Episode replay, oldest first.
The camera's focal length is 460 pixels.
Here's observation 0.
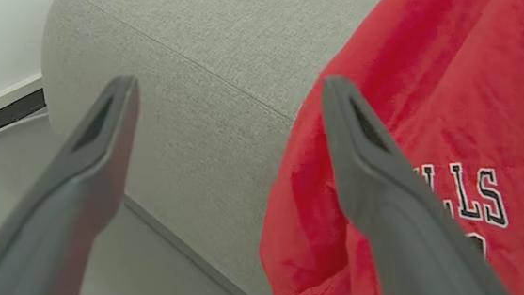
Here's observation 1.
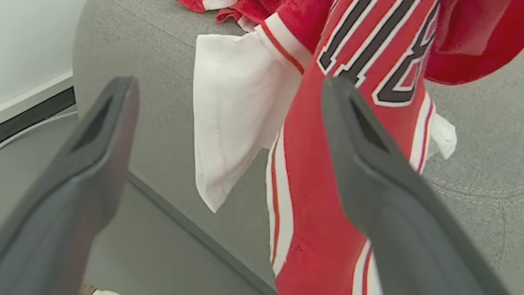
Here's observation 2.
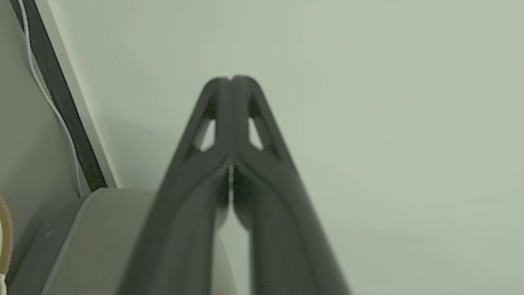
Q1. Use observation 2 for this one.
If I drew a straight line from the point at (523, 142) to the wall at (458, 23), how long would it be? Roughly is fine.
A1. 25 cm

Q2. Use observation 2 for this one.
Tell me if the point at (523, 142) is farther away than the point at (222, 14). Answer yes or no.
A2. yes

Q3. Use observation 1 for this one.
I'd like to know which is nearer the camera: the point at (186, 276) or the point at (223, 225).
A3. the point at (223, 225)

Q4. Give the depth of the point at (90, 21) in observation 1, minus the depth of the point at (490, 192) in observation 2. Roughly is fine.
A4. -33 cm

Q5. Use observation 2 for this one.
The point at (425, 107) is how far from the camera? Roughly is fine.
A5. 73 cm

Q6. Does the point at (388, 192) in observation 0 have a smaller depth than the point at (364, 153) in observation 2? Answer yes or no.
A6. yes

